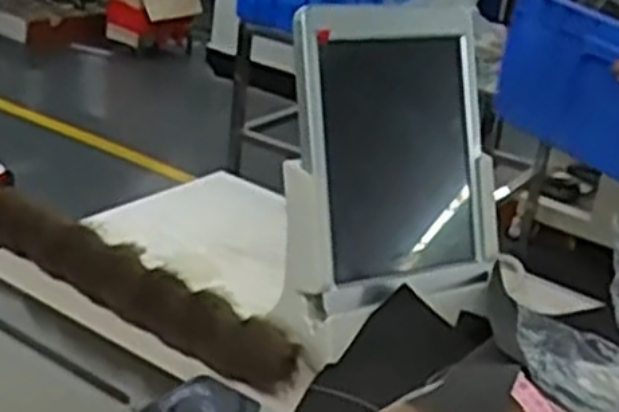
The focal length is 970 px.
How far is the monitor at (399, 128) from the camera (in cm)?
66.7
